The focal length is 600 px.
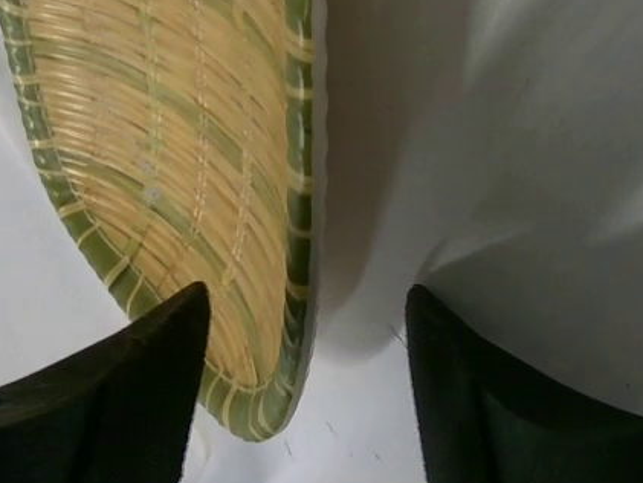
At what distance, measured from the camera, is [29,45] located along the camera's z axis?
209 mm

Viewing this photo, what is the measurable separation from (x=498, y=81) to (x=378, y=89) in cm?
3.1

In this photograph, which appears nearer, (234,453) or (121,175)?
(121,175)

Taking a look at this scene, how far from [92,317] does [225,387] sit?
0.629ft

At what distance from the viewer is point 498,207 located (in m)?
0.119

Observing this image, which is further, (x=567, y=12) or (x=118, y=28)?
(x=118, y=28)

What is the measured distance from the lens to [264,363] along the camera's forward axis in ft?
0.564

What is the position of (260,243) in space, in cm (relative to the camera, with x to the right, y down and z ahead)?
(-1.8, 0.1, 17.7)

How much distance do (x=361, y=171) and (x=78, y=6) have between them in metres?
0.116

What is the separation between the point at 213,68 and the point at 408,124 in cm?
6.6

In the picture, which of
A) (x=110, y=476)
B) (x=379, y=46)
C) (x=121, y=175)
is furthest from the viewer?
(x=121, y=175)

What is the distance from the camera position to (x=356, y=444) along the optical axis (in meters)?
0.206

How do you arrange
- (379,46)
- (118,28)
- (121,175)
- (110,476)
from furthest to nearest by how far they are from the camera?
1. (121,175)
2. (118,28)
3. (379,46)
4. (110,476)

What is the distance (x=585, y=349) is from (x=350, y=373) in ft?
0.285

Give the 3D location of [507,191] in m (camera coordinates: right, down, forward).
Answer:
(0.036, -0.010, 0.115)

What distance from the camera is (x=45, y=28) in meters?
0.203

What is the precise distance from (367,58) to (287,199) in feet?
0.131

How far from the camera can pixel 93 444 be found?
81mm

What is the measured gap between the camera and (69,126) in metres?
0.226

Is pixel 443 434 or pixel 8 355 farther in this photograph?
pixel 8 355

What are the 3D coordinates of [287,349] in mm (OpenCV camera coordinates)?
(-7, 24, 134)

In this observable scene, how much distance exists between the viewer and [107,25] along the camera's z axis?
7.57 inches

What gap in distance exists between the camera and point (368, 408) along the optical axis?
0.189m
